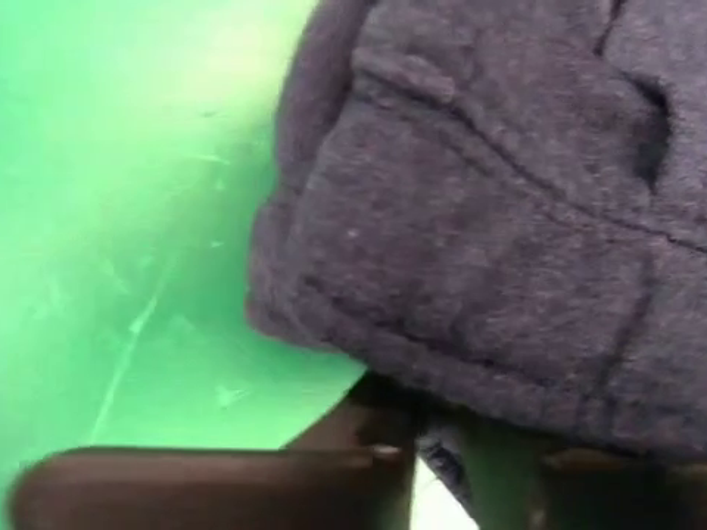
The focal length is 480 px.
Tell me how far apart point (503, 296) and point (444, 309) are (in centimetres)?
1.1

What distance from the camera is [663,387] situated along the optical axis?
0.255 ft

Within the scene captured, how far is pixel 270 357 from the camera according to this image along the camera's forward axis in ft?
0.353

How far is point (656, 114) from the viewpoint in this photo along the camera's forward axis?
0.093m

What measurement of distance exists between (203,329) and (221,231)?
22 millimetres

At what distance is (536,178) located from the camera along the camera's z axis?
88 millimetres

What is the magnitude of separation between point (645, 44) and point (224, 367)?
11.3 cm

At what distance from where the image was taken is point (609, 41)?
0.314 feet

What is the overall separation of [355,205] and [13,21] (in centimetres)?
6.9

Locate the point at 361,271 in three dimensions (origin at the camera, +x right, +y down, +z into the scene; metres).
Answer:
(0.002, 0.001, 0.085)

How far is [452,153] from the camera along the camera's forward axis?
0.294 feet

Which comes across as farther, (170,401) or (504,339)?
(170,401)

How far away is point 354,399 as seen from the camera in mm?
71

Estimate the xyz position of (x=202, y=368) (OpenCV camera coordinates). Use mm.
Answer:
(-33, 23, 106)

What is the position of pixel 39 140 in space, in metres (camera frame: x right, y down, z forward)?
(-0.059, -0.023, 0.092)

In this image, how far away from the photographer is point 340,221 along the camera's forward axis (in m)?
0.087

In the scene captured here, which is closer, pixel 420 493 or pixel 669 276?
pixel 669 276

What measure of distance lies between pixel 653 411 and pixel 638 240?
30 millimetres

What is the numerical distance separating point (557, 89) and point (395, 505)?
8.2 centimetres

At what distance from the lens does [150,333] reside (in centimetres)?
10.3
